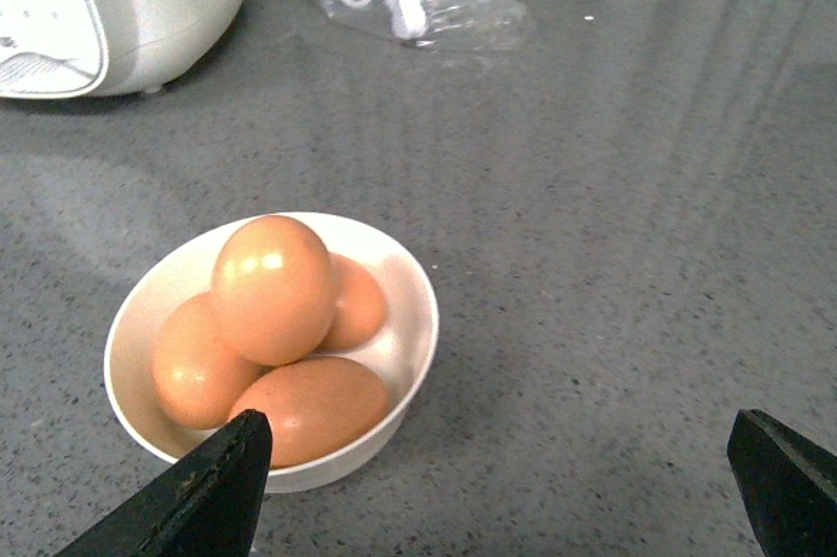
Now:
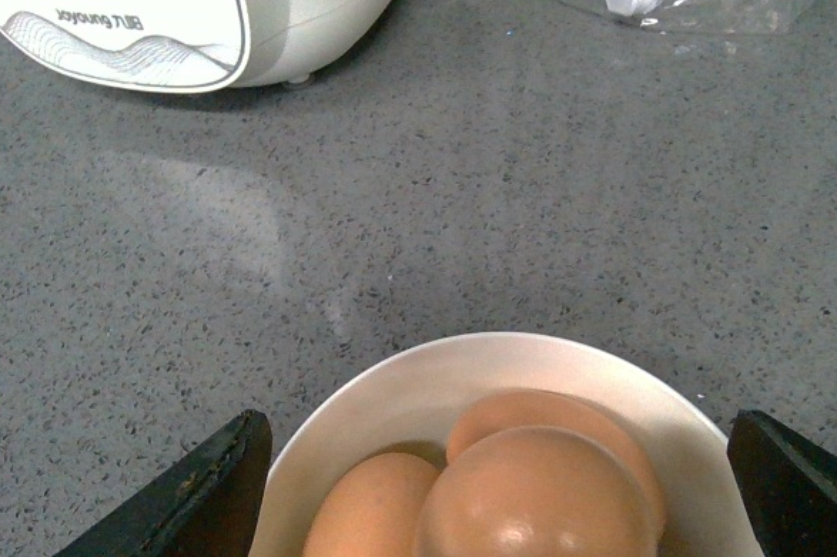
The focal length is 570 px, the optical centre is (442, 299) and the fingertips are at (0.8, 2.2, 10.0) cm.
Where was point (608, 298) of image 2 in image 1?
[379, 217]
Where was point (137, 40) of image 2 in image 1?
[12, 56]
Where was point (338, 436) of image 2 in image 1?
[172, 288]
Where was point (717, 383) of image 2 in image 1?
[446, 258]
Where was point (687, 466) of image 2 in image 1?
[398, 277]
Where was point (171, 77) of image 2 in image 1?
[42, 85]
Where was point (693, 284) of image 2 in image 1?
[436, 204]
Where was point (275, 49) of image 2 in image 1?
[130, 62]
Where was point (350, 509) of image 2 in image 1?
[181, 326]
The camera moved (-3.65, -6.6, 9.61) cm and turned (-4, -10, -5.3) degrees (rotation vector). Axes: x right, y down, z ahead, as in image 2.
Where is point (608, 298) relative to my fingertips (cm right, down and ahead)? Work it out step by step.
In image 1: (379, 217)
Lens distortion: small
Corrected for the turn = (379, 217) rotated by (4, 10, 5.3) degrees = (488, 175)
Disparity in y = 175 - 298 = -123 px
Pixels from centre = 175 - 299 = -124 px
Depth = (focal length * move down - pixels from centre * move ahead) / disparity = (570 * (-6.6) - (-124) * 9.61) / (-123) = (-3762 - (-1191.64)) / (-123) = -2570.36 / (-123) = 20.9 cm
Right of the camera = (x - centre x) * depth / focal length = (608 - 442) * 20.9 / 570 = 6.1 cm
Down from the camera = (y - centre y) * depth / focal length = (298 - 299) * 20.9 / 570 = 0.0 cm
From the fingertips = (right, down, depth) - fingertips = (6.1, 0.0, 20.9) - (0.8, 2.2, 10.0) = (5.3, -2.2, 10.9) cm
Is that point where the fingertips would close? no
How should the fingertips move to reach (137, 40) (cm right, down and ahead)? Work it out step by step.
In image 1: (12, 56)
Lens distortion: small
Corrected for the turn = (12, 56) rotated by (4, 10, 5.3) degrees = (163, 4)
Disparity in y = 4 - 40 = -36 px
Pixels from centre = 4 - 299 = -295 px
Depth = (focal length * move down - pixels from centre * move ahead) / disparity = (570 * (-6.6) - (-295) * 9.61) / (-36) = (-3762 - (-2834.95)) / (-36) = -927.05 / (-36) = 25.8 cm
Right of the camera: about -14.0 cm
Down from the camera: about -11.9 cm
From the fingertips = (right, down, depth) - fingertips = (-14.0, -11.9, 25.8) - (0.8, 2.2, 10.0) = (-14.8, -14.1, 15.8) cm
Is that point where the fingertips would close? no
